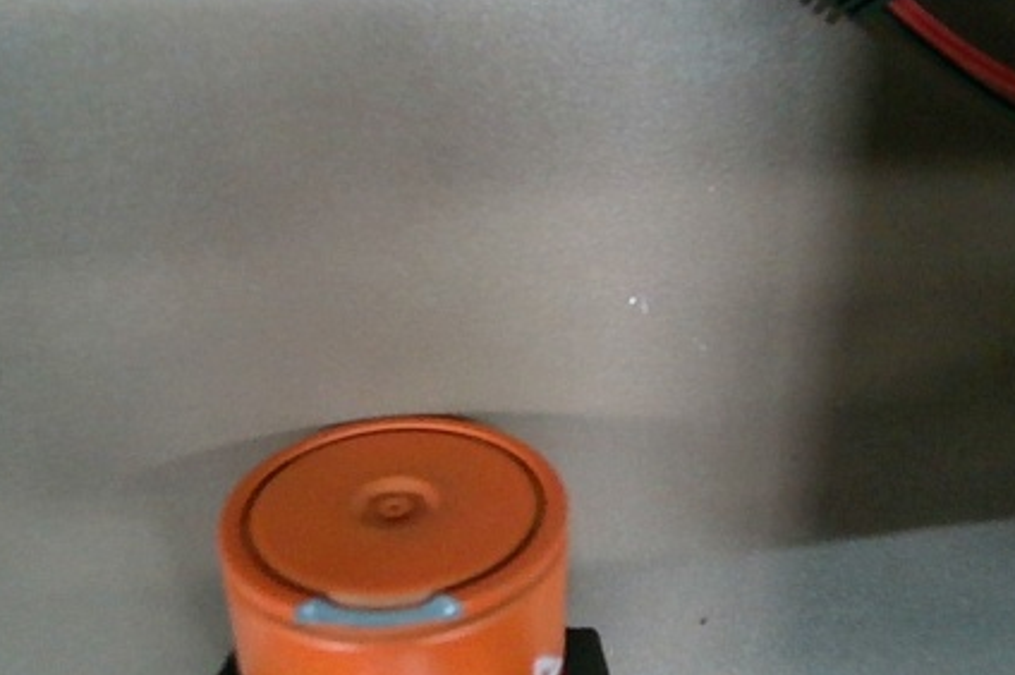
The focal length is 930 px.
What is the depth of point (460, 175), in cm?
12.8
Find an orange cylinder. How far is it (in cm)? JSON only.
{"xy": [393, 551], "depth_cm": 11.5}
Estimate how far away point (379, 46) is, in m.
0.12
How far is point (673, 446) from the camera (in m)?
0.15
